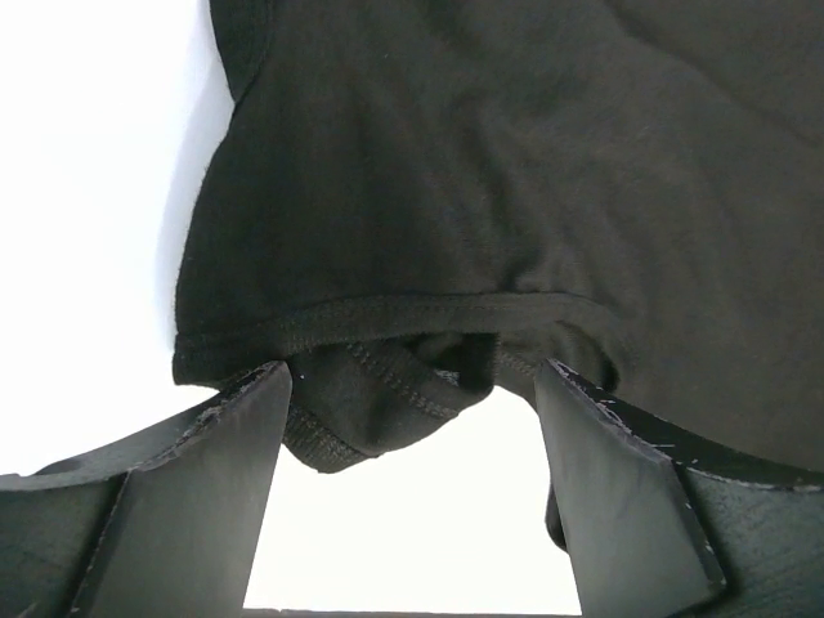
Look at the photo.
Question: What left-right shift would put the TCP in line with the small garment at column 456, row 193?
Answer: It comes to 1.6 centimeters right.

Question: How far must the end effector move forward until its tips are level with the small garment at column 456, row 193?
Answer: Approximately 5.2 centimeters.

